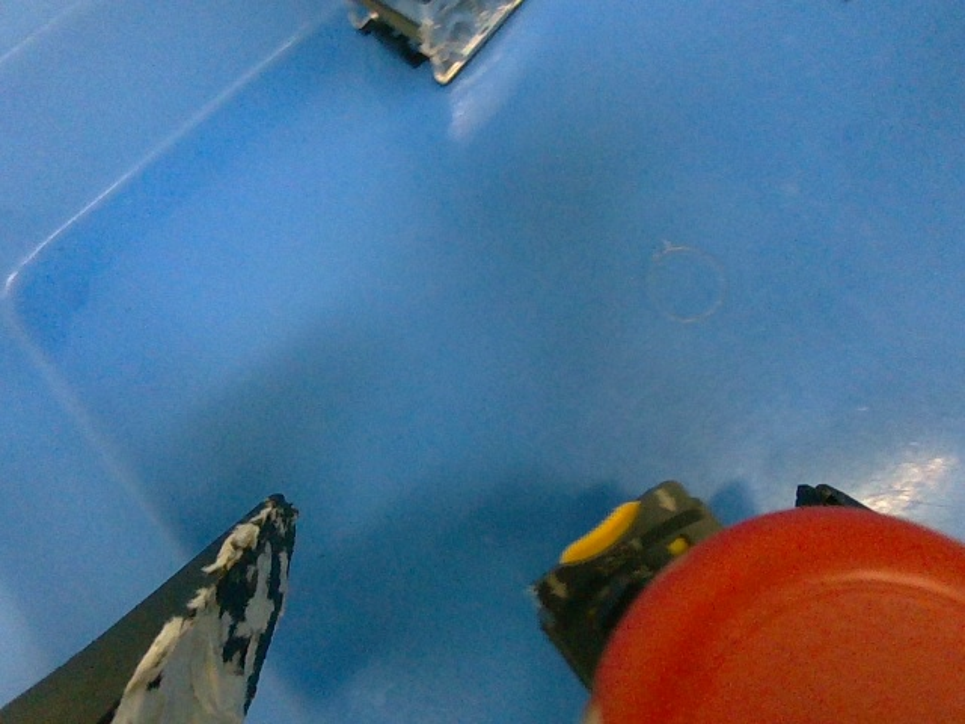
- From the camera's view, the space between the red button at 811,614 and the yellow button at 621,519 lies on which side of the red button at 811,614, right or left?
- left
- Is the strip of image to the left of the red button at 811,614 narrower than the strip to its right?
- no
